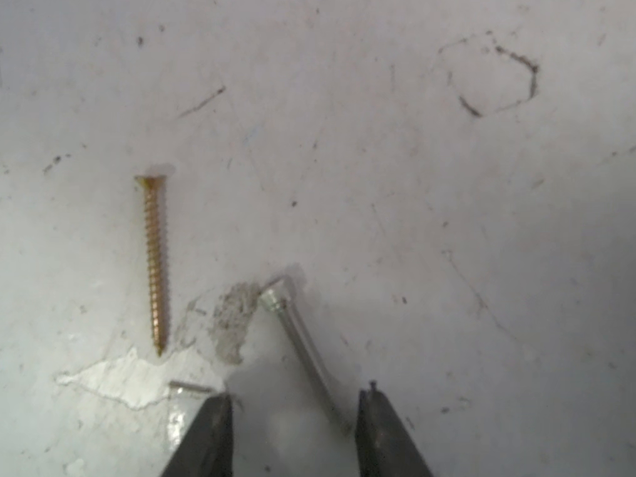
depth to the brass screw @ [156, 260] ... 10 cm
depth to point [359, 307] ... 10 cm
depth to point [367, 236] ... 10 cm
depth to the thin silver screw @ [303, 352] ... 10 cm
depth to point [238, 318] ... 10 cm
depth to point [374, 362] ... 11 cm
